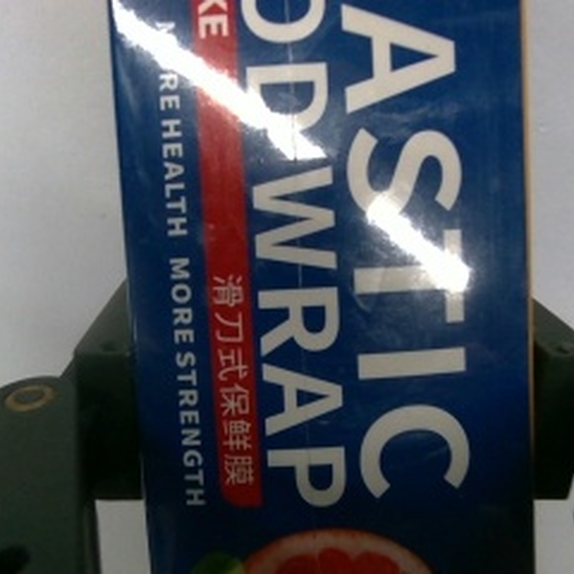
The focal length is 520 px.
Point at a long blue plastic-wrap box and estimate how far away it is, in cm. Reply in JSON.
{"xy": [321, 288], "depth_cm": 6.8}
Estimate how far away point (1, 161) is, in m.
0.11
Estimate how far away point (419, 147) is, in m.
0.07
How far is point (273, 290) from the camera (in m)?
0.07
